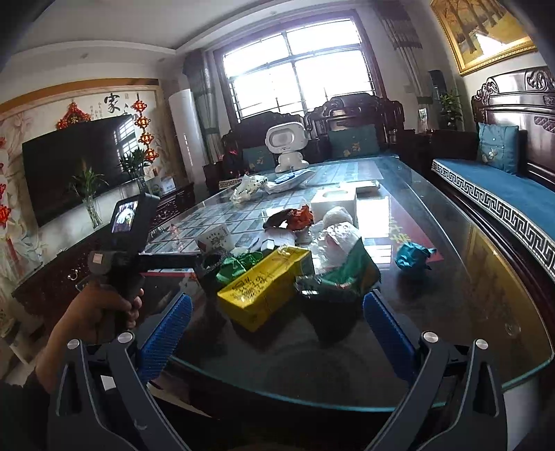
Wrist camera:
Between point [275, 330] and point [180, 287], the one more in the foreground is point [275, 330].
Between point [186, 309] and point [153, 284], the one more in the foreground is point [186, 309].
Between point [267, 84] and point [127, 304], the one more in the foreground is point [127, 304].
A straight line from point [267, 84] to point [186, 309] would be 290.2cm long.
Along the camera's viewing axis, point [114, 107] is 161.8cm out.
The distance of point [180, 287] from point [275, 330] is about 19.7cm.
